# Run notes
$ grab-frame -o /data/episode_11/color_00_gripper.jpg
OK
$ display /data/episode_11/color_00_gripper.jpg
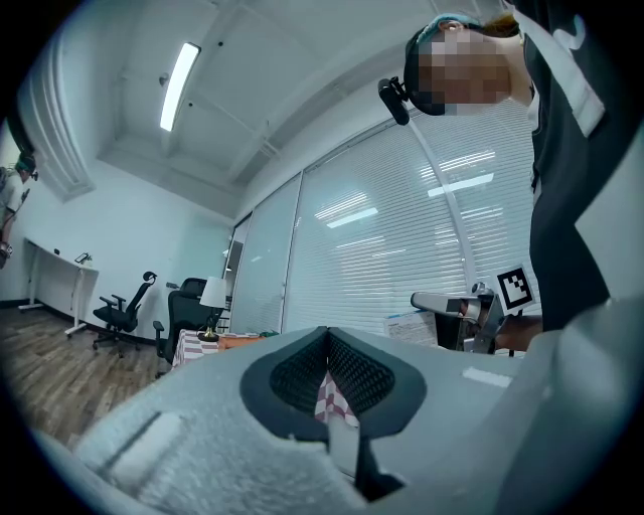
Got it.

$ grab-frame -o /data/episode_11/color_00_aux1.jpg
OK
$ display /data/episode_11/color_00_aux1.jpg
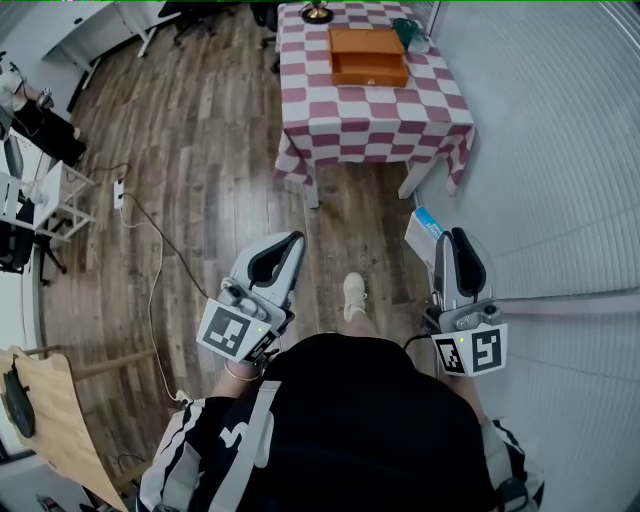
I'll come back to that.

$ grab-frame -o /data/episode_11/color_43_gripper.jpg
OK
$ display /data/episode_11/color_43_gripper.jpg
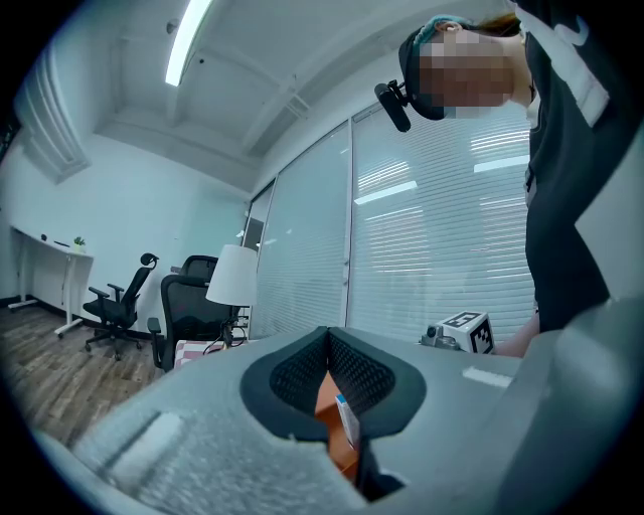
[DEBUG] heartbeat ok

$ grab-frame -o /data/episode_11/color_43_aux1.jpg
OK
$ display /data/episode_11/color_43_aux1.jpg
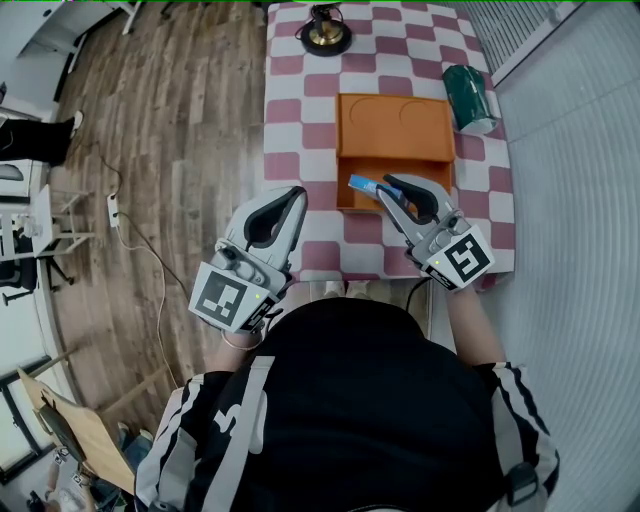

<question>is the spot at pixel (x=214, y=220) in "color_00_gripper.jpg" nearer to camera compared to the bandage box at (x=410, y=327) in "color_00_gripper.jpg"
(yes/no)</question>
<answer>No</answer>
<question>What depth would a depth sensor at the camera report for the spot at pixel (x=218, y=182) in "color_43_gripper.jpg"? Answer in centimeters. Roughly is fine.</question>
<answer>Approx. 199cm</answer>
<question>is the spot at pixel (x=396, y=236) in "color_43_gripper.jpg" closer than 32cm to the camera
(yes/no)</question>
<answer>No</answer>
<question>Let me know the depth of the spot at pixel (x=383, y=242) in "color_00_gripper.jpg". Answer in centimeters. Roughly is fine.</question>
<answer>Approx. 77cm</answer>
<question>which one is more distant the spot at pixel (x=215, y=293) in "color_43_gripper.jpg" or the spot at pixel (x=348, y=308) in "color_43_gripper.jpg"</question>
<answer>The spot at pixel (x=348, y=308) in "color_43_gripper.jpg"</answer>
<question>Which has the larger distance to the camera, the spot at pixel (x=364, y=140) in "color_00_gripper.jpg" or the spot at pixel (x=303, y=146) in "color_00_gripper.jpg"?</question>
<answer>The spot at pixel (x=303, y=146) in "color_00_gripper.jpg"</answer>
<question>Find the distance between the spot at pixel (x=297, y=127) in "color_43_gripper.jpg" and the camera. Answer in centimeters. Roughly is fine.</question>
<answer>Approx. 177cm</answer>
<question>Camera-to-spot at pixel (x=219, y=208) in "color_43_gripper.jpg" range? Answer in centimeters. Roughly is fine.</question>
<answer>Approx. 197cm</answer>
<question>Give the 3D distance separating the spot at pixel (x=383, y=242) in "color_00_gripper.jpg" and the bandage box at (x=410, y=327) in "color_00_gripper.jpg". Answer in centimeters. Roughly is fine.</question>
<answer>Approx. 63cm</answer>
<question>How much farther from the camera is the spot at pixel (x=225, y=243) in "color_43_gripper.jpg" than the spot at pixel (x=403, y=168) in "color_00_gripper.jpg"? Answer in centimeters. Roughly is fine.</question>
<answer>119cm</answer>
